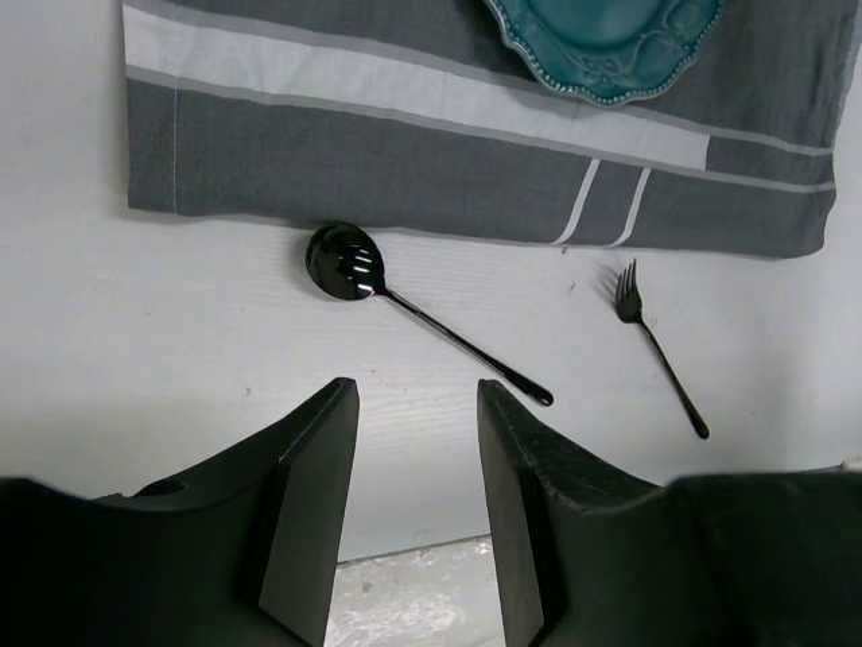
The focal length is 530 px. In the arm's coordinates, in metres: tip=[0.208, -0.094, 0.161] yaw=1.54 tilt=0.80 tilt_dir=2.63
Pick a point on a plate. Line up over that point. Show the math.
Plate: at (609, 53)
Going straight down, the gripper lands at: (302, 310)
Error right in the picture ≈ 0.194 m
Error up in the picture ≈ 0.148 m
Picture right, in the arm's axes = (cos(yaw), sin(yaw)) = (cos(1.54), sin(1.54)) = (0.031, 1.000)
Picture up, in the arm's axes = (-sin(yaw), cos(yaw)) = (-1.000, 0.031)
Move = error right × picture right + error up × picture up = 0.194 × (0.031, 1.000) + 0.148 × (-1.000, 0.031) = (-0.142, 0.199) m
Goal = tip + move = (0.208, -0.094) + (-0.142, 0.199) = (0.066, 0.105) m
Distance to move = √((-0.142)² + 0.199²) = 0.244 m
Lined up before the move (within 0.02 m)? 0.244 ≥ 0.02, so no
